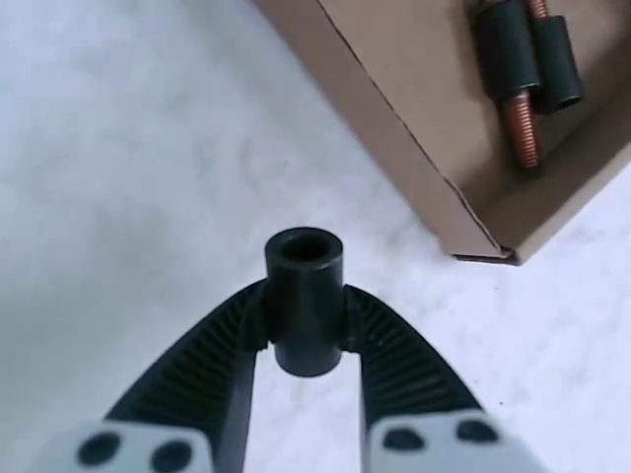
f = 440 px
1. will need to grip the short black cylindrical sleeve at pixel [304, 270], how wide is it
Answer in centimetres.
2.2 centimetres
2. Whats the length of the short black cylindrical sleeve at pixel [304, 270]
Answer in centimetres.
4.3 centimetres
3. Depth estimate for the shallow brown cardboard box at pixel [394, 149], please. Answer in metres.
0.167 metres
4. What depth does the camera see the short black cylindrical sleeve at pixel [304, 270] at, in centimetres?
11.0 centimetres
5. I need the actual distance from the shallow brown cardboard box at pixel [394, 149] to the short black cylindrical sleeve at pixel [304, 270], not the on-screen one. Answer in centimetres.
7.7 centimetres
